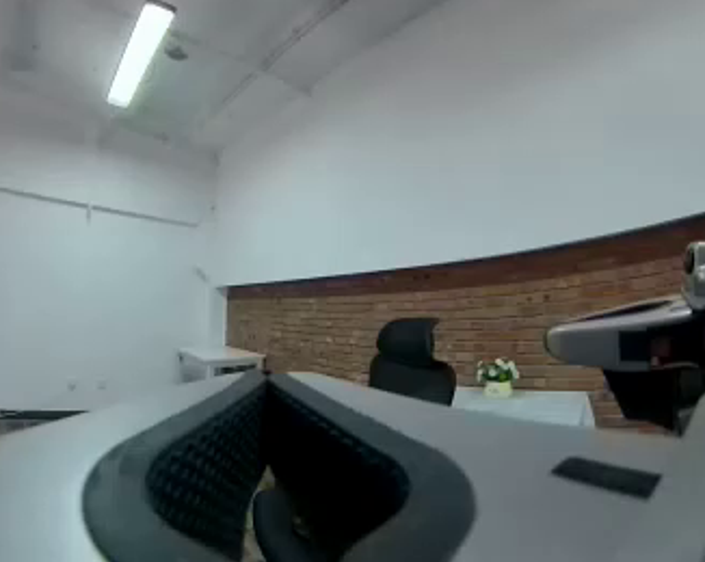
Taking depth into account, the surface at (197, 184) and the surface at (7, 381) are 2.82 m apart.
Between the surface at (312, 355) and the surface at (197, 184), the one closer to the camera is the surface at (312, 355).
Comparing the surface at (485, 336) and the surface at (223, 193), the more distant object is the surface at (223, 193).
